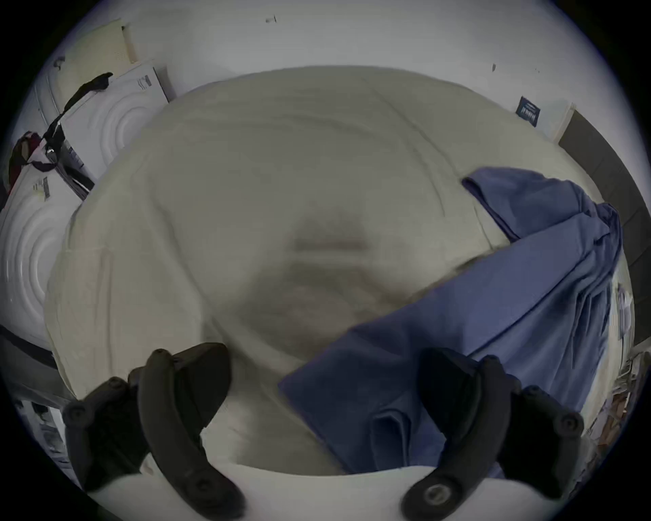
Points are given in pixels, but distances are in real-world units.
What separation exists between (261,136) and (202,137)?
108 millimetres

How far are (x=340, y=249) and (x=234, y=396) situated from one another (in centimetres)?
9.9

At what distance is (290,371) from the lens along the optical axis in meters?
0.080

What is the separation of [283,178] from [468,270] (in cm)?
13.9

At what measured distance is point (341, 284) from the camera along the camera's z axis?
0.318 ft

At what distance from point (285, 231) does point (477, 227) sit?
133mm

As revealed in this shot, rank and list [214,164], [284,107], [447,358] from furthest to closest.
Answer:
[284,107] > [214,164] > [447,358]

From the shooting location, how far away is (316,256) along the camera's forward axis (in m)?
0.104

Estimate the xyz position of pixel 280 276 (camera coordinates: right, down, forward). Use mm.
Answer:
(-24, 8, 100)

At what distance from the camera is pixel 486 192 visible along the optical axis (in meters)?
0.119

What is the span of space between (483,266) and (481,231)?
0.029m

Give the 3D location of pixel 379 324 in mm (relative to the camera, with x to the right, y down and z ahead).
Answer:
(26, 31, 88)

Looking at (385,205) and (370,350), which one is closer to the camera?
(370,350)

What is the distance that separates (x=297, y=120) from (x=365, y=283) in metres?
0.193

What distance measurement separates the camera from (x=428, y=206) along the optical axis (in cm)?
11.6

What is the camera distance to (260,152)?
15.1cm

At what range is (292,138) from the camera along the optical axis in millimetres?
157

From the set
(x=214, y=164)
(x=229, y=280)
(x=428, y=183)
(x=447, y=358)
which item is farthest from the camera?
(x=214, y=164)

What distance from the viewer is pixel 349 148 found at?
146mm

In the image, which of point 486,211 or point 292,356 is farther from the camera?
point 486,211

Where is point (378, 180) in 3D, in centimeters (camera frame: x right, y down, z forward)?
(3.8, -5.8, 12.7)

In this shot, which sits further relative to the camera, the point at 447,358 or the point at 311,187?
the point at 311,187

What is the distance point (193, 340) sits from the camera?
8.7 centimetres
